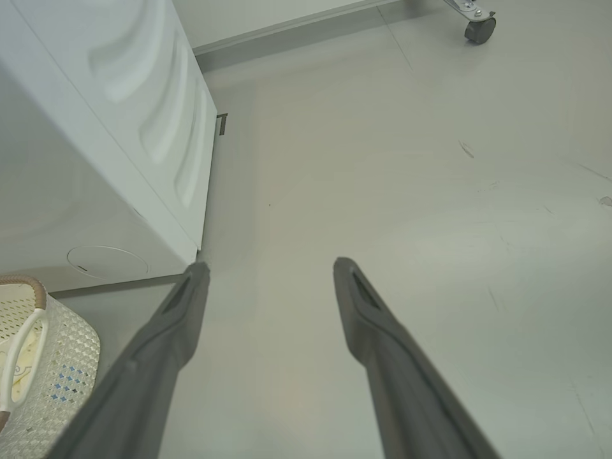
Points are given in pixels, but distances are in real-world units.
distance from the spot at pixel column 605, row 22 to the spot at pixel column 398, row 208 is roughly 633 mm
In this image, the depth of the spot at pixel column 398, row 208 is roughly 505 mm.
From where the picture was taken, the spot at pixel column 120, row 80 is about 337 mm away.
